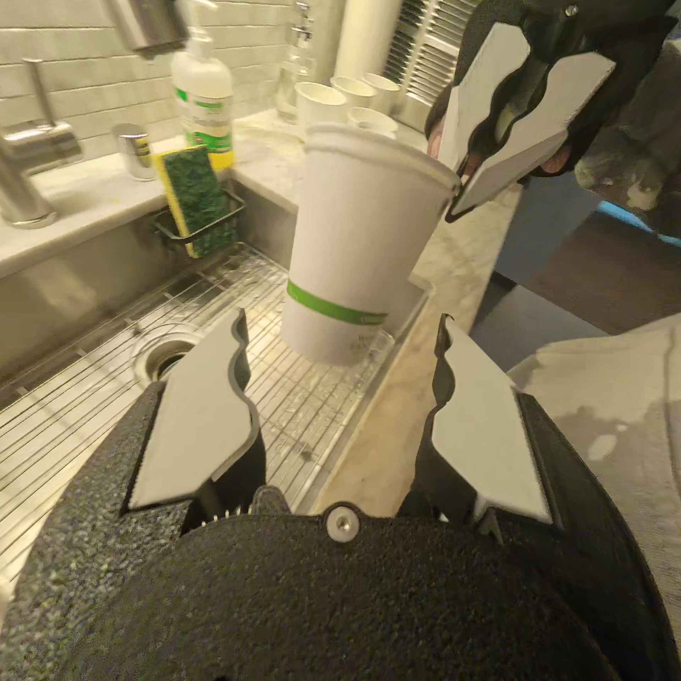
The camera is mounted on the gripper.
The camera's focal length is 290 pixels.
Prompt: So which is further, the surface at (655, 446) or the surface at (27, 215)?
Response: surface at (27, 215)

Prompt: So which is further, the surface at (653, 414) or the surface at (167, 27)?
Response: surface at (167, 27)

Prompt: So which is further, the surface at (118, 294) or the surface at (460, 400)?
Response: surface at (118, 294)

